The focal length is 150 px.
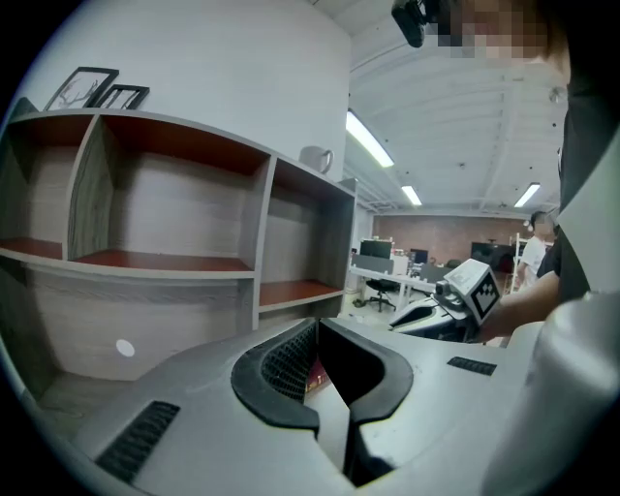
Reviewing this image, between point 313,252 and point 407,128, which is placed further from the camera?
point 407,128

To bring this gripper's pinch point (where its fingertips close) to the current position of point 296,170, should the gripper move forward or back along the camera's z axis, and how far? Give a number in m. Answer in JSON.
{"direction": "forward", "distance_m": 0.167}

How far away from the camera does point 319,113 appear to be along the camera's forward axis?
44.1 cm

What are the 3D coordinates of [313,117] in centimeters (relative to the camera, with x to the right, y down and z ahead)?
(0.1, -46.6, 42.8)

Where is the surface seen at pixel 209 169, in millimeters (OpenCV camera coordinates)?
(-230, -174, 264)

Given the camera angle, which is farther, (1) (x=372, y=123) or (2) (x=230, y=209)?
(1) (x=372, y=123)

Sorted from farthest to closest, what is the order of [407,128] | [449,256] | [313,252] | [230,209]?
[449,256] → [407,128] → [313,252] → [230,209]

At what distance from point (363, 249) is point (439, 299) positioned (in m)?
2.525

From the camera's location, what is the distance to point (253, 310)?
236 millimetres

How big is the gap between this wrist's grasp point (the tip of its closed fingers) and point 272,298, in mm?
208

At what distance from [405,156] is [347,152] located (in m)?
1.074

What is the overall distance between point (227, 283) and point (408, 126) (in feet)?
8.539

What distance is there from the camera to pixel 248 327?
0.252 metres

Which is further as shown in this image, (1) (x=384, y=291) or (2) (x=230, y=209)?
(1) (x=384, y=291)

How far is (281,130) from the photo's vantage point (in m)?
0.361

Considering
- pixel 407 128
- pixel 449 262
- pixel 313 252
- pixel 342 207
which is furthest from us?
pixel 449 262

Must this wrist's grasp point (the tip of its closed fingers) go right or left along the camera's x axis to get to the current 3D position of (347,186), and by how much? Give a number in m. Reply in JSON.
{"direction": "right", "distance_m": 0.095}

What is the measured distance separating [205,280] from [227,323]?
12.7 cm

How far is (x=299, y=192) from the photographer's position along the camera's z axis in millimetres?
411

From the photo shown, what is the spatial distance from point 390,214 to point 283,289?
16.746 feet

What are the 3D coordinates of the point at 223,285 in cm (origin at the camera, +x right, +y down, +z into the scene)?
(-21.0, 9.0, 30.7)

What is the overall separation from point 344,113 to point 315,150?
0.442 m

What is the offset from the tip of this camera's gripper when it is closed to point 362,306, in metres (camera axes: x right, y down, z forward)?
(0.956, 1.112, 2.550)

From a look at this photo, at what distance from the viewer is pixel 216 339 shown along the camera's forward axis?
29.8cm

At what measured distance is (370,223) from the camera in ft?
17.281

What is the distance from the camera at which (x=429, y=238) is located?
12.253 ft

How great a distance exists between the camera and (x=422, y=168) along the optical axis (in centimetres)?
232.7
